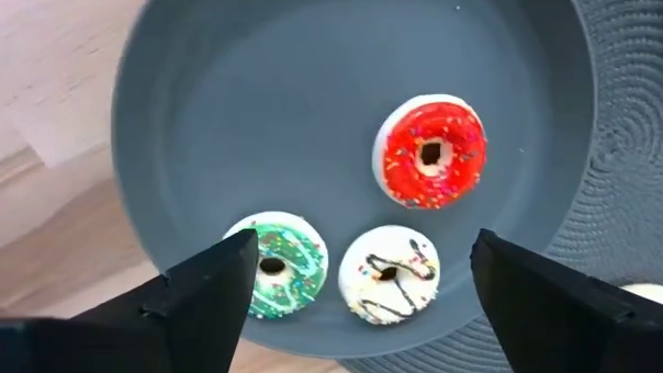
From this vantage point, how far off is the grey plate at [203, 108] (cm)? Tell me briefly.
Looks like 13.9 centimeters.

closer one? pixel [452, 166] / pixel [211, 346]
Tell me briefly.
Pixel [211, 346] is the nearer one.

distance camera pixel [442, 21]
Use cm. Tell me briefly.
It's about 14.0 centimeters away.

For pixel [226, 256] and pixel [316, 340], which is farther from the camera? Tell me briefly.
Pixel [316, 340], I'd say.

does pixel [354, 171] sit further than 26 centimeters away from the lens
(Y/N)
N

What's the camera's distance to pixel [256, 212] (cm)? Tell me briefly.
Estimated at 15.6 centimeters.

